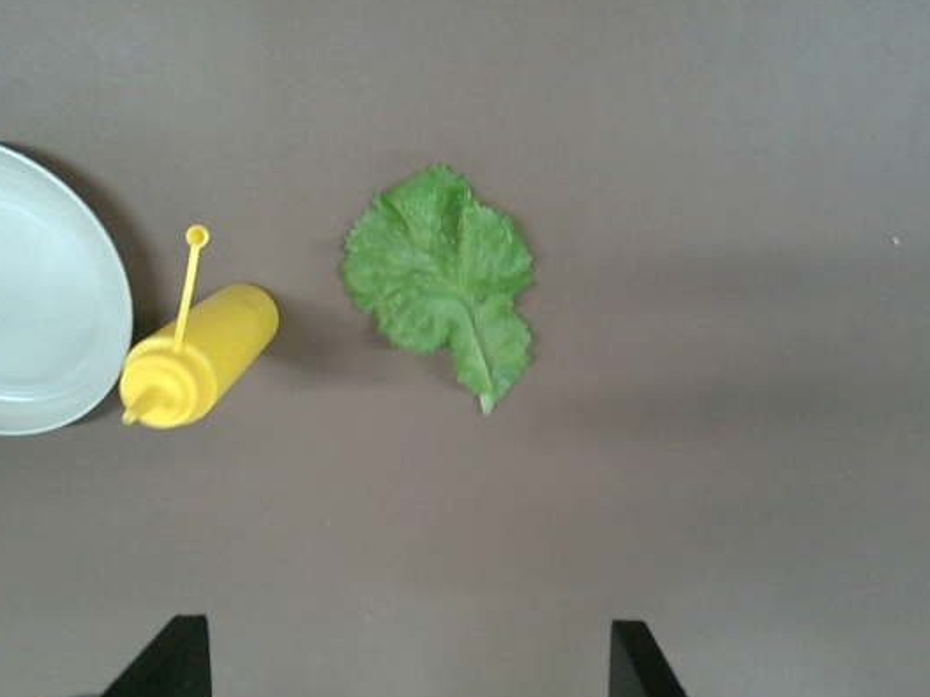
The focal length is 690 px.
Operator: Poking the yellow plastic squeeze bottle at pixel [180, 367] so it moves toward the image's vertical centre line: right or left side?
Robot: Left
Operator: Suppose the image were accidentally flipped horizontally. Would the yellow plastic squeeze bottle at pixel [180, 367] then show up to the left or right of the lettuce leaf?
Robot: Right
